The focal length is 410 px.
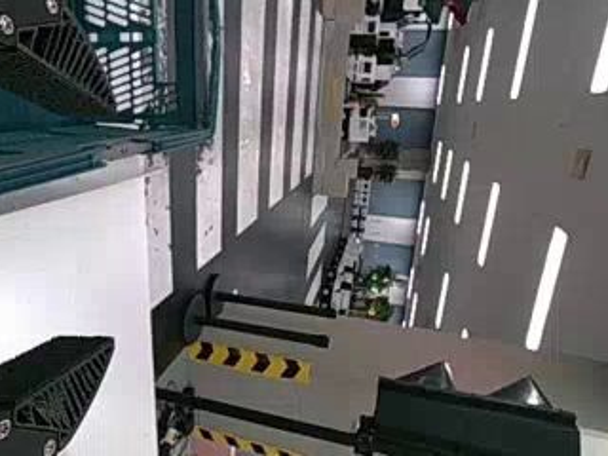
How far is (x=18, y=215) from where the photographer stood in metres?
0.373

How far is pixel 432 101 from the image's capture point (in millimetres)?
13381

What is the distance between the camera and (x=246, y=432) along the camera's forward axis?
2646mm

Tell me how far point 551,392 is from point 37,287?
9.300 ft

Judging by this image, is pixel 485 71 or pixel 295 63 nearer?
pixel 295 63

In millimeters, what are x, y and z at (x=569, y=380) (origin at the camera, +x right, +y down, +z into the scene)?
(1586, 923, 2623)

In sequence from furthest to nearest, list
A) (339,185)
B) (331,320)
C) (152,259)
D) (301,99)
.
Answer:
(339,185)
(301,99)
(331,320)
(152,259)

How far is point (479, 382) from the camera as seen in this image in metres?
2.535

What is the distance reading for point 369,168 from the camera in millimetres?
14046

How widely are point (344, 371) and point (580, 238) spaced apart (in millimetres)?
2330

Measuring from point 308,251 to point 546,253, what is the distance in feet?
12.201

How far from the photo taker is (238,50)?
9.346 ft

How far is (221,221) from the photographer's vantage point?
2.944 metres

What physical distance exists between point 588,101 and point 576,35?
0.877 m

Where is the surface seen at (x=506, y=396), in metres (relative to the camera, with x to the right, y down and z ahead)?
(0.829, 0.696, 1.777)

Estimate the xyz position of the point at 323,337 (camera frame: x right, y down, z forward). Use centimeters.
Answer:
(11.0, 64.1, 243.9)

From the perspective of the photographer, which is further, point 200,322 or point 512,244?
point 512,244

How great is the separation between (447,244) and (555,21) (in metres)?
5.146

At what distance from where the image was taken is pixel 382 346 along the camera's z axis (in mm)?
2846

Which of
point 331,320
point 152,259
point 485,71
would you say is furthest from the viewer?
point 485,71

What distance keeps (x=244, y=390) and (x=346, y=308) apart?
7723mm

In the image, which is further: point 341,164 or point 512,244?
point 341,164

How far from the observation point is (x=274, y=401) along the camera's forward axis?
100.85 inches
